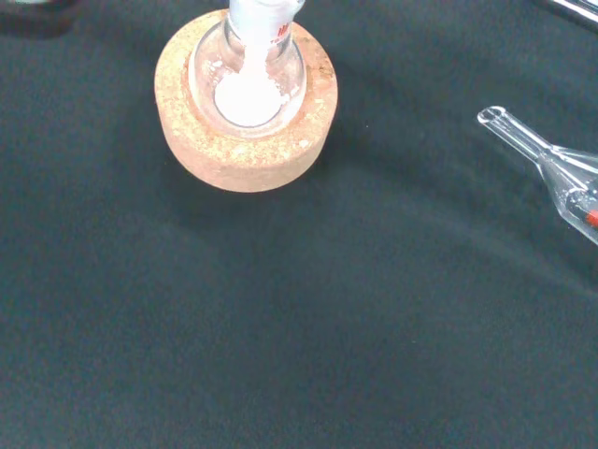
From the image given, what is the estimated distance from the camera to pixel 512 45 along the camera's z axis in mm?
311

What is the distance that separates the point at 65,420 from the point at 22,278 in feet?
0.199

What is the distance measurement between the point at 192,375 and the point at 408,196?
12.8cm

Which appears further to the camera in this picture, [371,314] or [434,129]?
[434,129]

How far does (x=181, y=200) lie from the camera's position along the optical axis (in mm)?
258

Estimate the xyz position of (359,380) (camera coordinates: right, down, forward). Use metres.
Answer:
(0.024, 0.066, 0.243)

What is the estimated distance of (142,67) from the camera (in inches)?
10.88

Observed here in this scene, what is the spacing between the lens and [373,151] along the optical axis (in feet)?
0.917

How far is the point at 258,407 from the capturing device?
0.234m

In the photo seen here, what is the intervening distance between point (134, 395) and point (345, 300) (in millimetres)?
96

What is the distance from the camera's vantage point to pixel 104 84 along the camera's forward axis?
271 millimetres

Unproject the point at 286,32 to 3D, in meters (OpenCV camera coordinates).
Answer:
(-0.006, -0.070, 0.209)

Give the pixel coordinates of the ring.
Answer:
(245, 166)

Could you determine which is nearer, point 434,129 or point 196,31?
point 196,31

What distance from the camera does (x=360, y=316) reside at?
0.827 ft

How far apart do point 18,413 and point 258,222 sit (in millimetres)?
122

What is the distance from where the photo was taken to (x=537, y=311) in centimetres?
26.4

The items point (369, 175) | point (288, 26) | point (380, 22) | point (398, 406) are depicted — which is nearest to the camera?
point (288, 26)

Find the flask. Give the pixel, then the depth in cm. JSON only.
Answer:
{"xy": [248, 79], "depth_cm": 23.0}
